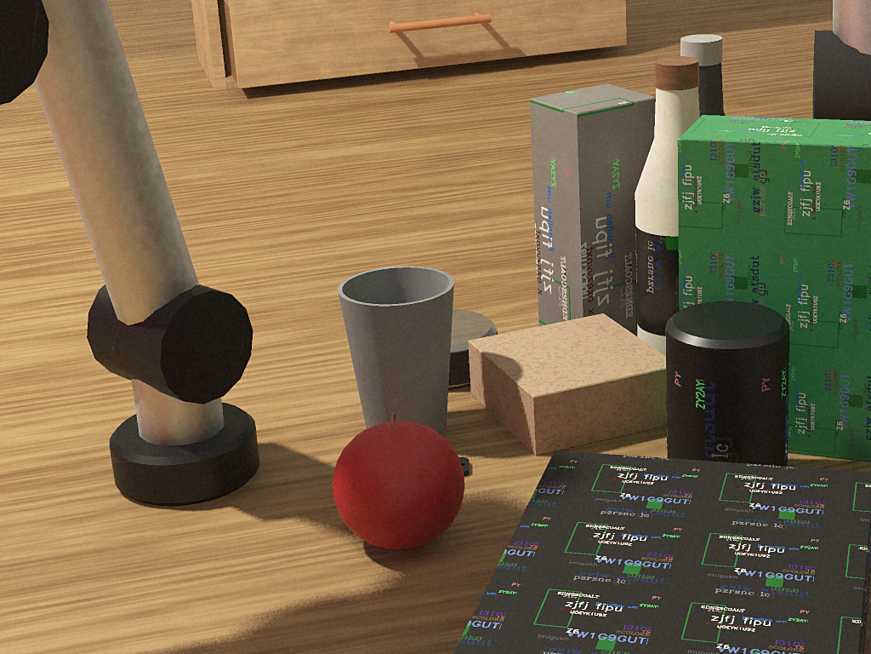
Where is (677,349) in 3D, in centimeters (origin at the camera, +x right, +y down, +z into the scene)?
(14.5, 1.3, 96.0)

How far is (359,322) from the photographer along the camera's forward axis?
41.48 inches

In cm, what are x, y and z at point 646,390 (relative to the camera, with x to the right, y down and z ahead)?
(14.2, 4.3, 107.9)

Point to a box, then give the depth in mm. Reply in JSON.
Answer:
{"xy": [589, 200], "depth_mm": 1165}

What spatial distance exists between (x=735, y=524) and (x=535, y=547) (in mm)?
107

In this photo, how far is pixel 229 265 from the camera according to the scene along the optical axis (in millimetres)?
1477

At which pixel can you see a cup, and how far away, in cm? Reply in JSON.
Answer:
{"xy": [401, 342], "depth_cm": 105.1}

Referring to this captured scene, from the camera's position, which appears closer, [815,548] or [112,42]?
[815,548]

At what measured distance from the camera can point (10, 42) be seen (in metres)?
0.803

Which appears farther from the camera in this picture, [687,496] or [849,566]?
[687,496]

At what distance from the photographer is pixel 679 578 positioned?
2.623 feet

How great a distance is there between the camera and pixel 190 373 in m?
1.002

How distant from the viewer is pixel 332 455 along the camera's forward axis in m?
1.085

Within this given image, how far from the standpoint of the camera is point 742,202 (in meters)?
0.996

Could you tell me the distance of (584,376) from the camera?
3.522 feet

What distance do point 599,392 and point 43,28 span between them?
44.2cm

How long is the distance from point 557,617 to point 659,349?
40.7 centimetres

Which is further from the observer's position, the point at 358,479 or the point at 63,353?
the point at 63,353

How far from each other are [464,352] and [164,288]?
260mm
